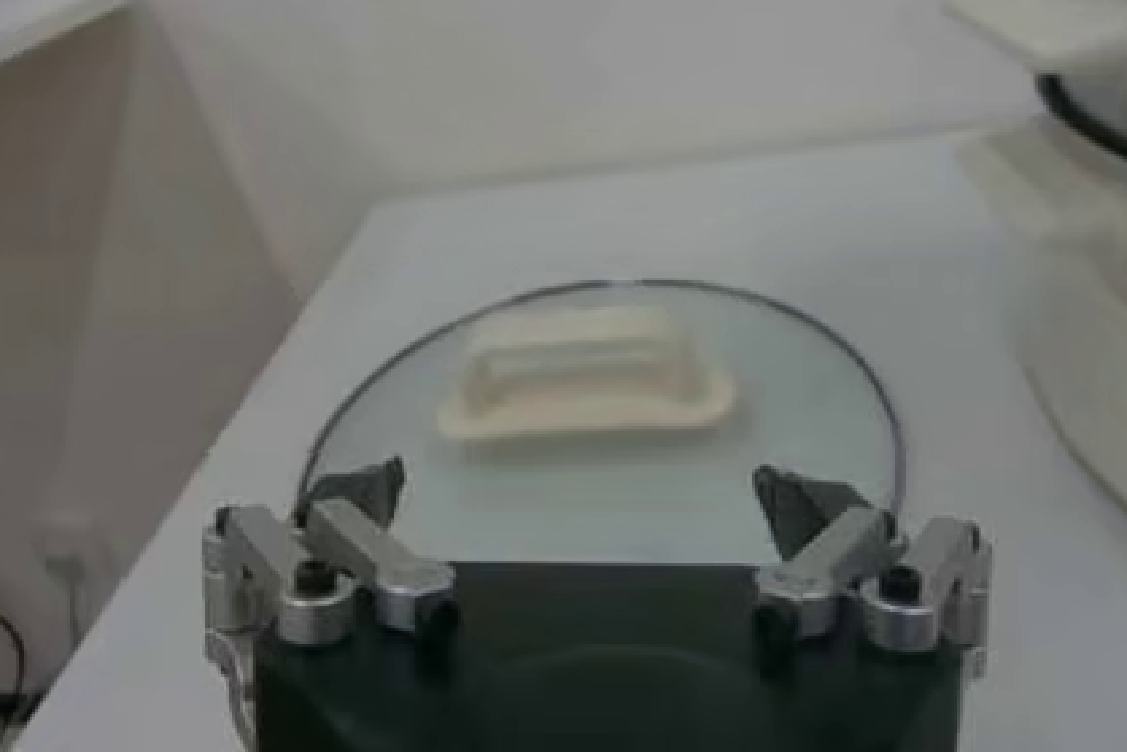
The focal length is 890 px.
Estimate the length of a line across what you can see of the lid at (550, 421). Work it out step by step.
Real span ≈ 28.7 cm
Edge pixels: (330, 421), (893, 421)
Apparent span = 893 − 330 = 563 px
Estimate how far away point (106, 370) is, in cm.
91.0
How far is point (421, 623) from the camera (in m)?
0.146
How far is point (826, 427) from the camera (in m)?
0.408
